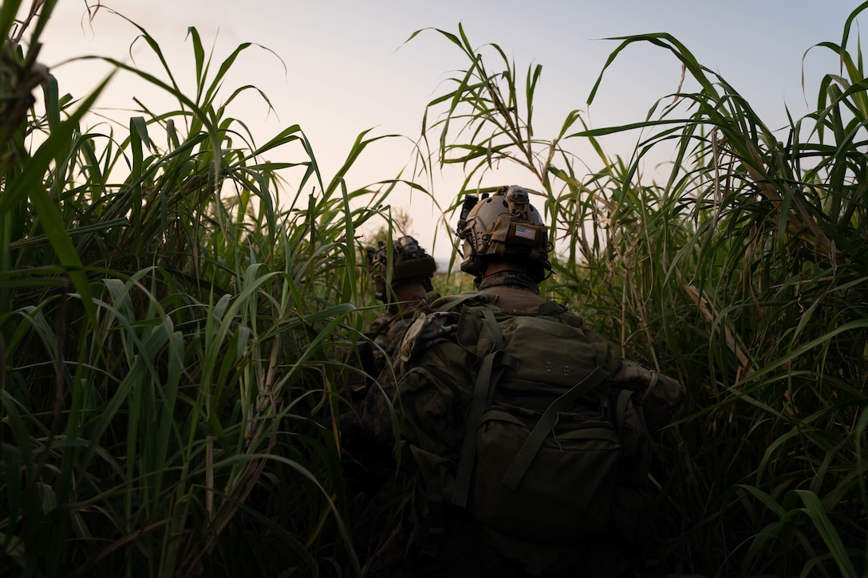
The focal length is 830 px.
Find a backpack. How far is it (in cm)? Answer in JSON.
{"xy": [518, 430], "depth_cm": 183.7}
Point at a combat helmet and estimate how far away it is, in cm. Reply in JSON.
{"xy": [503, 233], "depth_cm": 233.2}
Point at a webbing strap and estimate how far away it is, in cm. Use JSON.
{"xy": [480, 408], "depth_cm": 189.8}
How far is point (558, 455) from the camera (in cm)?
179.9
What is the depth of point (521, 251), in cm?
234.6
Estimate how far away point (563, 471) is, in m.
1.791
